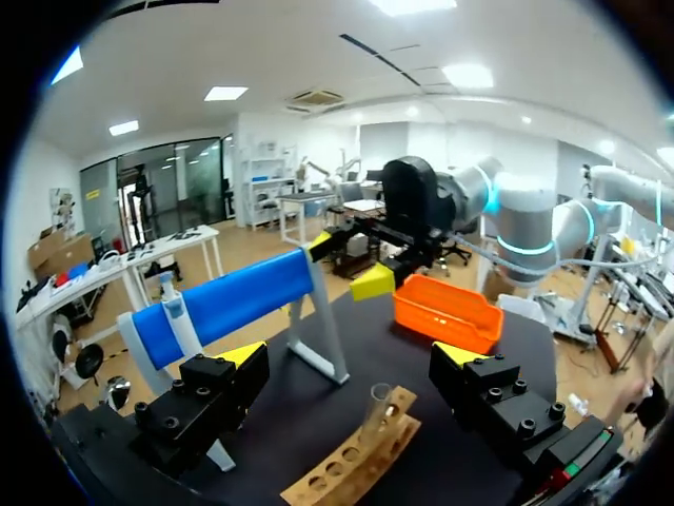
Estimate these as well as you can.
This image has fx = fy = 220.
**From this vantage point, how far off is the surface at (273, 380)? [inches]**
about 15.7 inches

**The surface at (230, 267) vs the surface at (181, 297): how much deeper into the scene is the first? [inches]**
about 97.8 inches

**How much more distant from the viewpoint is the surface at (264, 113) than the test tube @ (376, 409)? [inches]**
about 145.6 inches

**how far away is the surface at (324, 361) from the camera in this shot
[inches]**
about 17.6 inches

**How far into the scene is the surface at (490, 323), counting from the camera? [inches]**
about 20.3 inches

**What's the range from the camera to the surface at (393, 368)? [inches]**
about 17.2 inches

